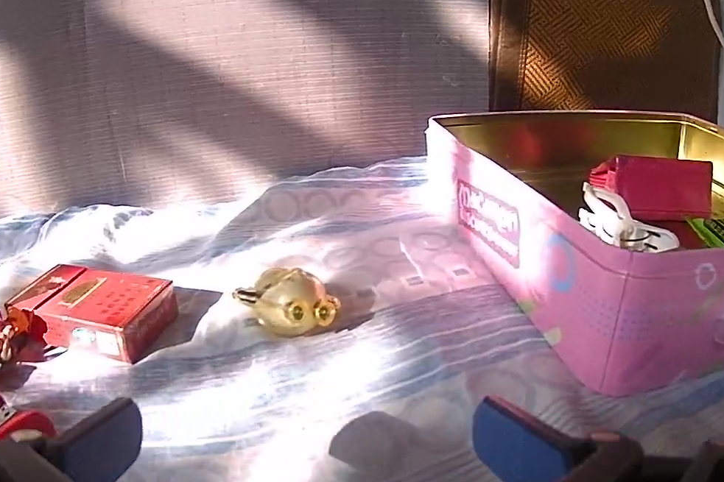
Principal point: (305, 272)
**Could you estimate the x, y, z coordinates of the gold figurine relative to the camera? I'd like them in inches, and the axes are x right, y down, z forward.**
(-0.5, 0.5, 10.6)

